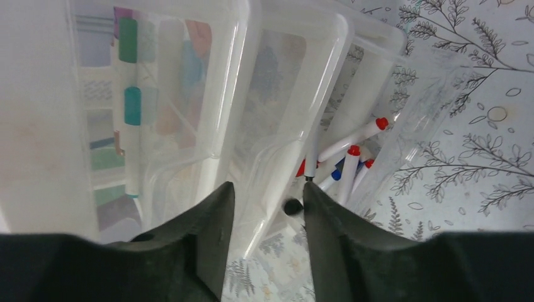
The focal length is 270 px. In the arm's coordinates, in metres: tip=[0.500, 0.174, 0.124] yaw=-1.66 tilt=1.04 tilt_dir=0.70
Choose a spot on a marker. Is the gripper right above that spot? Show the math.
Marker: at (371, 129)
Spot straight below the gripper: (380, 155)
Gap right in the image ≈ 0.000 m
Gap up in the image ≈ 0.023 m
Image right, in the arm's axes = (cos(yaw), sin(yaw)) = (cos(-1.66), sin(-1.66)) = (-0.089, -0.996)
Image up, in the arm's axes = (-sin(yaw), cos(yaw)) = (0.996, -0.089)
Move = gap right × image right + gap up × image up = 0.000 × (-0.089, -0.996) + 0.023 × (0.996, -0.089) = (0.023, -0.002) m
Target = tip + move = (0.500, 0.174) + (0.023, -0.002) = (0.523, 0.172) m
Length of the move = √(0.023² + (-0.002)²) = 0.023 m
Lined up (within 0.02 m)? 0.023 ≥ 0.02, so no
